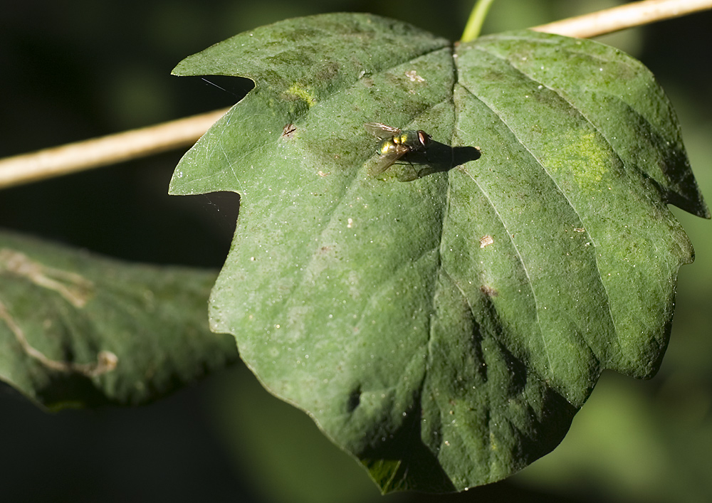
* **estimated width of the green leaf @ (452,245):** 6 centimetres
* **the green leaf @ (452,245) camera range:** 12 centimetres
